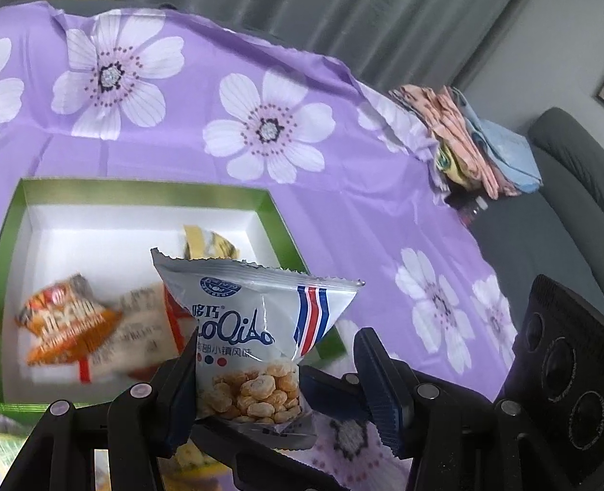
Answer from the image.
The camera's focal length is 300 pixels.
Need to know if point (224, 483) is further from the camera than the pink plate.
I can't answer that: there isn't a pink plate in the photo.
